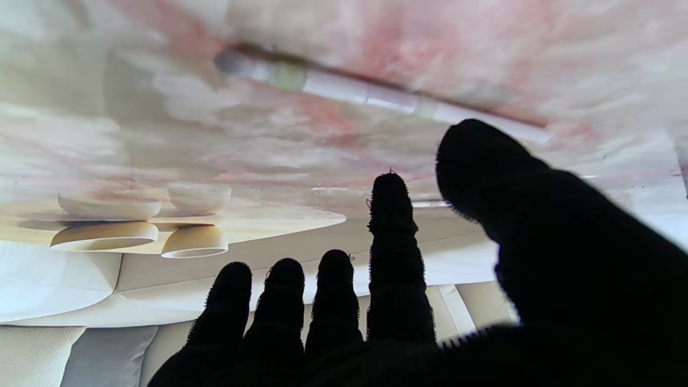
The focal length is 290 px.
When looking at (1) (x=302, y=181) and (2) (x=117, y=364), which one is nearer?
(1) (x=302, y=181)

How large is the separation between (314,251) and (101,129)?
1.548 feet

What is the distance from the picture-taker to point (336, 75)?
0.336ft

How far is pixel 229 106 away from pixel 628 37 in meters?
0.142

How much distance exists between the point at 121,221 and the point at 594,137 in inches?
26.68

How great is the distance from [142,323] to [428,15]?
649 millimetres

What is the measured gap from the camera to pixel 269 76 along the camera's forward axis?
0.096 m

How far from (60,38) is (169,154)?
0.370 ft

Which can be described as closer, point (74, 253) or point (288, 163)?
point (288, 163)

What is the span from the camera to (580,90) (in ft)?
0.383

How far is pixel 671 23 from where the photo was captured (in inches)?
3.21

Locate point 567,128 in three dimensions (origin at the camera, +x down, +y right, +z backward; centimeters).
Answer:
(-3.4, 12.3, -15.4)

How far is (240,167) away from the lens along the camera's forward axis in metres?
0.227

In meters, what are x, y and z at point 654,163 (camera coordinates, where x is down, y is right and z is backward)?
(-0.022, 0.243, -0.218)

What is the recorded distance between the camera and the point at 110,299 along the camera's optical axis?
52.3 centimetres

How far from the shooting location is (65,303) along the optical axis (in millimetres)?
509

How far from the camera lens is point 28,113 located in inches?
5.21

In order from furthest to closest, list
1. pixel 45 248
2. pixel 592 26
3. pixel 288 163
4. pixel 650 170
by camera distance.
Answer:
pixel 45 248, pixel 650 170, pixel 288 163, pixel 592 26

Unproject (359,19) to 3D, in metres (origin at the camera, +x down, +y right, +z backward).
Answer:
(-0.047, 0.007, -0.080)

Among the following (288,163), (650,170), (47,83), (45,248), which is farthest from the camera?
(45,248)

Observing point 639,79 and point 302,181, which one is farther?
point 302,181

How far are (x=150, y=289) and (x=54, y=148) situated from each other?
1.473ft

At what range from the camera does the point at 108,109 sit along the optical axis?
13.0cm
